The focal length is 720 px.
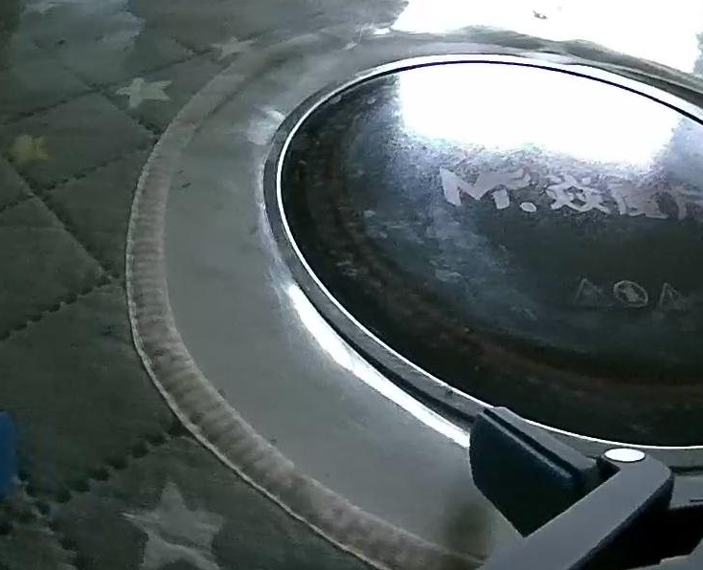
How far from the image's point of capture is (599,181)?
0.897 feet

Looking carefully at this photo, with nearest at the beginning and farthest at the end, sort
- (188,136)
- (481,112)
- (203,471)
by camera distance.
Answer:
(203,471) → (188,136) → (481,112)

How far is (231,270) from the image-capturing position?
21.6 cm

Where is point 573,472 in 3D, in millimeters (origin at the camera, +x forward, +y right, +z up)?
(108, 36, -30)

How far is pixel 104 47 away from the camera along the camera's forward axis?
0.329 metres

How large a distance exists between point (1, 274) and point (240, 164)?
0.322ft

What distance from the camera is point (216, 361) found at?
0.188 metres

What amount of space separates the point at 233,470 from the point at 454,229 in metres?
0.120

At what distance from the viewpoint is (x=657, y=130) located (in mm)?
312

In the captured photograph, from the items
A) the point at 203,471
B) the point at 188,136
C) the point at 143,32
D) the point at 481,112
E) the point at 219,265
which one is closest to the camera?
the point at 203,471

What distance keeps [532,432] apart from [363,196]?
5.60 inches

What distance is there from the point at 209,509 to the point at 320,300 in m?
0.078

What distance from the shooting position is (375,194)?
25.3 centimetres

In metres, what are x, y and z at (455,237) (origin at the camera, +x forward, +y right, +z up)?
(0.239, 0.035, 0.016)

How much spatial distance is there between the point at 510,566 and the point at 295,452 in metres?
0.100

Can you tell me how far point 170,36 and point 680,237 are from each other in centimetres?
25.9

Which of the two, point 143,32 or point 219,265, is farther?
point 143,32

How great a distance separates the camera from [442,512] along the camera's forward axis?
0.161 m

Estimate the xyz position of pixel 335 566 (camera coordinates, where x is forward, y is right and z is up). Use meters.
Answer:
(0.144, -0.002, -0.060)

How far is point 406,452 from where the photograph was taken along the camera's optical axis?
0.567 feet

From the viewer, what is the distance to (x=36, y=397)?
0.169 m

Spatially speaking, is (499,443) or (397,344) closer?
(499,443)

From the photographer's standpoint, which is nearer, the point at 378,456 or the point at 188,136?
the point at 378,456
